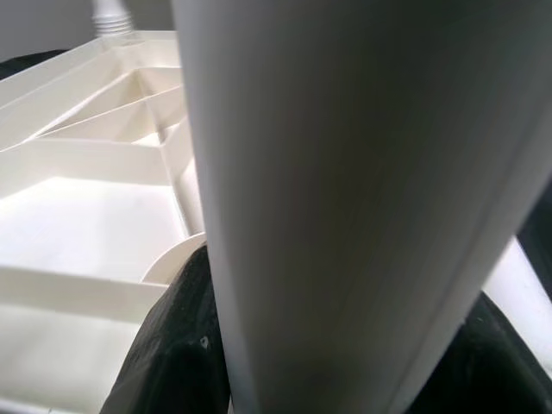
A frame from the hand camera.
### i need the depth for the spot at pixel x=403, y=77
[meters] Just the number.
0.043

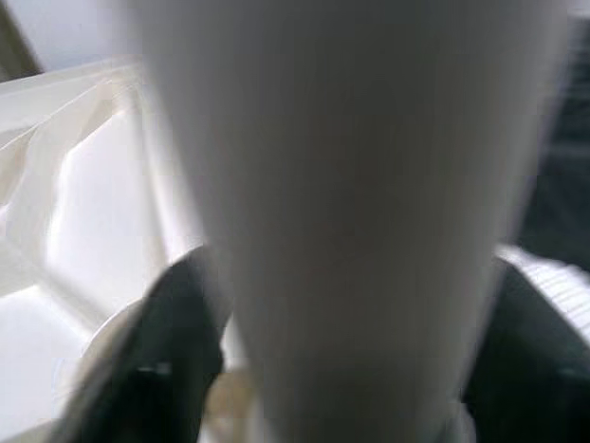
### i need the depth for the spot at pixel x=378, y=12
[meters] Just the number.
0.040

